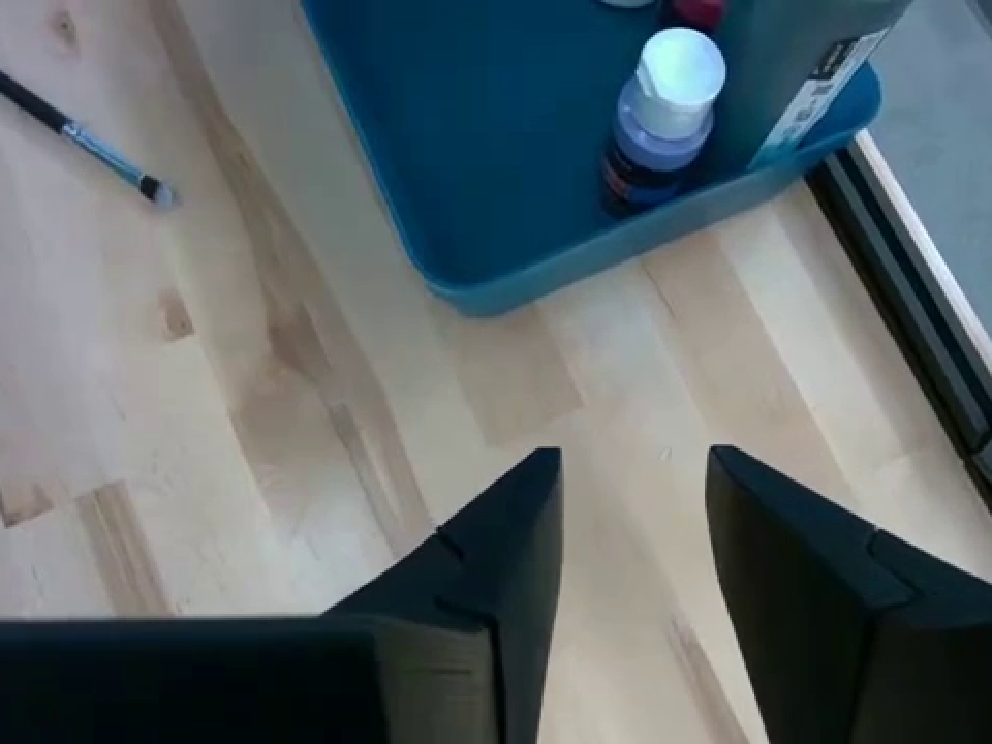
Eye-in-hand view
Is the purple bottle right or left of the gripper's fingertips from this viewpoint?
right
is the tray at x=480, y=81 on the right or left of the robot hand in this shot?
left
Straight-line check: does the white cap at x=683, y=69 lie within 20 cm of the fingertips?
yep
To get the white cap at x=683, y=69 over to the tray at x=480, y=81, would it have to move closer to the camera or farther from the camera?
farther
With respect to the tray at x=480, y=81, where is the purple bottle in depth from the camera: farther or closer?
closer
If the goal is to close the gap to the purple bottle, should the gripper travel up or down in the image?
up
